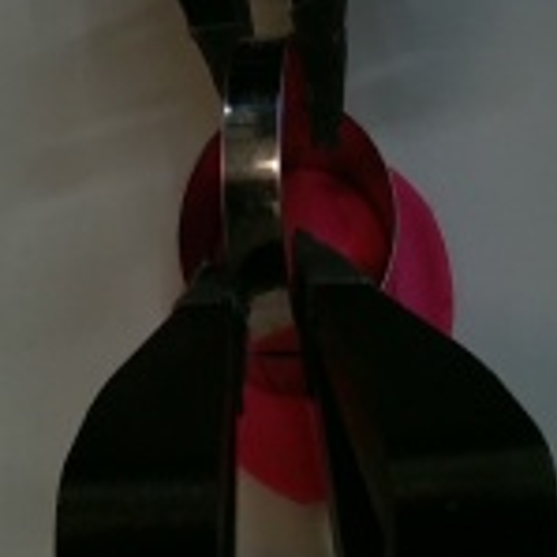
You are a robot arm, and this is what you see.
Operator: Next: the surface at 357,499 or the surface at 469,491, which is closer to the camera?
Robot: The surface at 469,491.
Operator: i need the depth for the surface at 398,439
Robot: About 0.078 metres.
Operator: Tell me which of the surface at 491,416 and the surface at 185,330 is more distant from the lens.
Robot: The surface at 185,330.
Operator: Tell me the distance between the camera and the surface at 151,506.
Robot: About 0.071 metres.
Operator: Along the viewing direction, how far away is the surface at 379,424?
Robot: About 0.082 metres.
